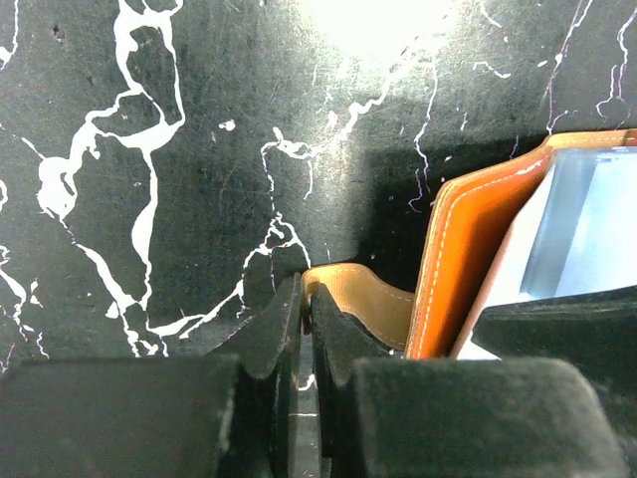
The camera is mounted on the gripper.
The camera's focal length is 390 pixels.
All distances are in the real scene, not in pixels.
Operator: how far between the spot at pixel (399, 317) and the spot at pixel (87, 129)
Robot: That's roughly 12.7cm.
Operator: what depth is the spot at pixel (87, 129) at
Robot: 11.4cm from the camera.
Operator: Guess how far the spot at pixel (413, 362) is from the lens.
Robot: Around 3.4cm.
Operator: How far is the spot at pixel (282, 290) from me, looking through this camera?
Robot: About 13.2cm from the camera.
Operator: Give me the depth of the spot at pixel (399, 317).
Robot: About 15.6cm from the camera.
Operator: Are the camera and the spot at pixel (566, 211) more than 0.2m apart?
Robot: no
